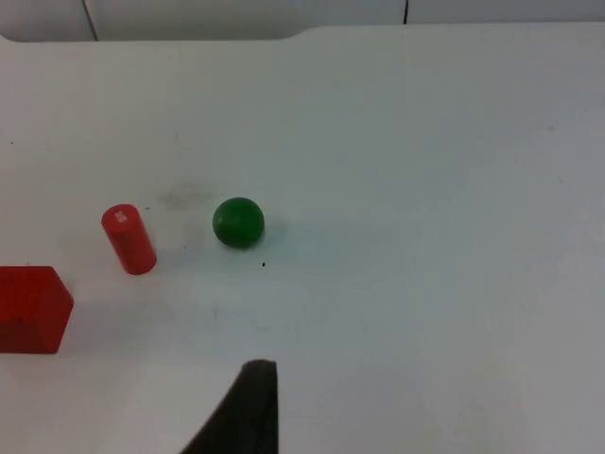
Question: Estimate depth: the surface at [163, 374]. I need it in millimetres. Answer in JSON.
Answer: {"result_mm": 426}

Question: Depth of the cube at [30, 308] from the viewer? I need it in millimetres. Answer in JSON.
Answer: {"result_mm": 410}

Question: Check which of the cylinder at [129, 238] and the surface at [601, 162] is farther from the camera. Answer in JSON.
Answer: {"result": "surface at [601, 162]"}

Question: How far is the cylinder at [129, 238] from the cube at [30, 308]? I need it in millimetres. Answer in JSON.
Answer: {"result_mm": 85}

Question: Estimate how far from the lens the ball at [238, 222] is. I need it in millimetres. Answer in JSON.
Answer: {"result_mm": 474}

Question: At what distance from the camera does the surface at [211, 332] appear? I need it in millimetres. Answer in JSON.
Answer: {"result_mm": 447}

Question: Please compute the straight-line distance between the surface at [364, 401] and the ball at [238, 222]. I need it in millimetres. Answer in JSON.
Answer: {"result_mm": 174}

